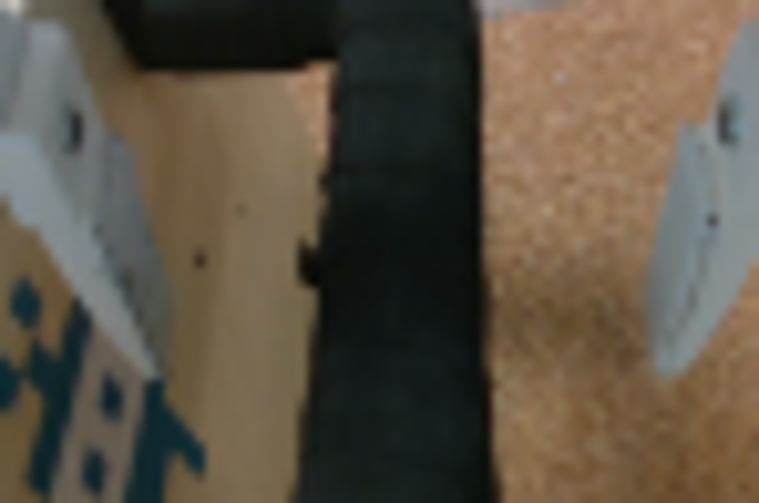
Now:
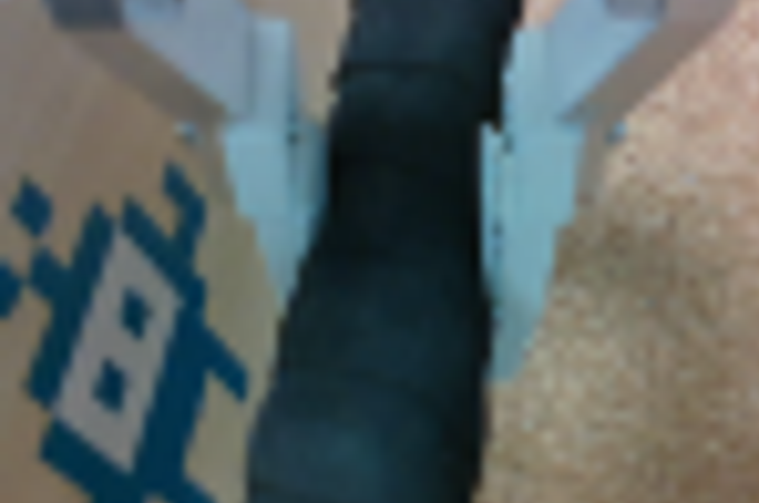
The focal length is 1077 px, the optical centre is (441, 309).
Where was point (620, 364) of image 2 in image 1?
hidden
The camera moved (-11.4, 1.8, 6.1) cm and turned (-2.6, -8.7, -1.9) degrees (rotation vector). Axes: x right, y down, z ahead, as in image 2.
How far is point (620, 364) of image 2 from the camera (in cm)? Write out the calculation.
In image 1: hidden, so can't triangulate
Depth by eye ≈ 31.2 cm
